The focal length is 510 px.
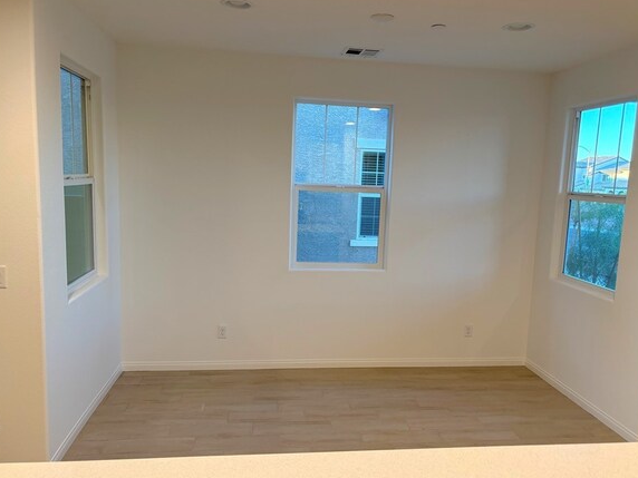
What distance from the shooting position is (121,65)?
153 inches

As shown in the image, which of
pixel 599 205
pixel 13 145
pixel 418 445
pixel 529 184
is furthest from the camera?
pixel 529 184

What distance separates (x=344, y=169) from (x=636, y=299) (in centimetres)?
232

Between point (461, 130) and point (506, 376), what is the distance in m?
2.11

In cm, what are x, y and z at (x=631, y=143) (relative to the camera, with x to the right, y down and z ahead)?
(209, -64, 338)

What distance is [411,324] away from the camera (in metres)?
4.44

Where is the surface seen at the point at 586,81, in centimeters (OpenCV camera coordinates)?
(200, -117, 381)

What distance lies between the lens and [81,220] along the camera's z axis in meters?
3.39

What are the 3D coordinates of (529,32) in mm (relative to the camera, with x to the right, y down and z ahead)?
(1284, -1259, 3123)

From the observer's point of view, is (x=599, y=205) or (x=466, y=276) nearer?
(x=599, y=205)

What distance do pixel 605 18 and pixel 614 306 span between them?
1845mm

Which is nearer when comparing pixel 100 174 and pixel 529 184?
pixel 100 174

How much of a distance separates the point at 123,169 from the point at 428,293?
2684 mm

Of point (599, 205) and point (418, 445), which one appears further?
point (599, 205)

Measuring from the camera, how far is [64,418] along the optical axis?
293cm

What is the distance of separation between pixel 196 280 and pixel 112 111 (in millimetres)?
1412

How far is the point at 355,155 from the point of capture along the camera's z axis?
4.30 meters

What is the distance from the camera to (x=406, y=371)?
437 centimetres

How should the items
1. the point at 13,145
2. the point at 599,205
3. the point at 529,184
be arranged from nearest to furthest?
the point at 13,145 < the point at 599,205 < the point at 529,184

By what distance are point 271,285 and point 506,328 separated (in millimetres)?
2139

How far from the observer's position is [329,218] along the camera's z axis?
4.35 metres

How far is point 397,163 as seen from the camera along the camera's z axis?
166 inches

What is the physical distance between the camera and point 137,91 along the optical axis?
3921mm
